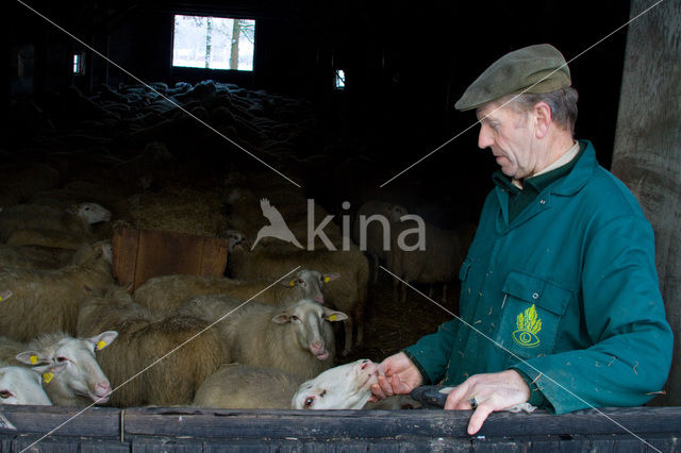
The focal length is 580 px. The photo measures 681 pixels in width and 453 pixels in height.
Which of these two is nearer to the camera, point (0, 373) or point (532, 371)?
point (532, 371)

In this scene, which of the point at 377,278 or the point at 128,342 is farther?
the point at 377,278

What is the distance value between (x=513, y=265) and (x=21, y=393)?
228cm

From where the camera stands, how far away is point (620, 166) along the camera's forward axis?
8.43 ft

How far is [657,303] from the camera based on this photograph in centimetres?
142

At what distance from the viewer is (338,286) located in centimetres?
630

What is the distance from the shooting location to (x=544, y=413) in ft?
4.61

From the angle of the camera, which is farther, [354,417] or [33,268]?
[33,268]

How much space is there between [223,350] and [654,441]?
324 cm

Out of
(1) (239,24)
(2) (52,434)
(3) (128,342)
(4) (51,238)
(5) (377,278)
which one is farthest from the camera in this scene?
(1) (239,24)

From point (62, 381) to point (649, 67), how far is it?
11.5 feet

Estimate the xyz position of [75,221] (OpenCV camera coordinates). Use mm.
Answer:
(-3255, -59, 7133)

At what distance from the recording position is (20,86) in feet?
54.9

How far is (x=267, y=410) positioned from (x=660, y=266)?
172 cm

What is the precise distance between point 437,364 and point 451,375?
82mm

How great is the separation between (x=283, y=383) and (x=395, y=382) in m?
1.53

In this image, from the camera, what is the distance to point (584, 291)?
1563mm

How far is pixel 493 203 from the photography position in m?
2.11

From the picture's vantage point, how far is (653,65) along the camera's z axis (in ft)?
7.88

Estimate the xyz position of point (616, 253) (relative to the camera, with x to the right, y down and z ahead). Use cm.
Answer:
(71, 7, 150)

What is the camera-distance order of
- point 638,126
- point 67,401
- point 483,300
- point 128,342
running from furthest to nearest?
1. point 128,342
2. point 67,401
3. point 638,126
4. point 483,300

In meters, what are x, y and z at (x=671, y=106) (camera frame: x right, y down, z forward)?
(1.29, -0.47, 2.27)

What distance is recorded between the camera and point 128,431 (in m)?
1.36
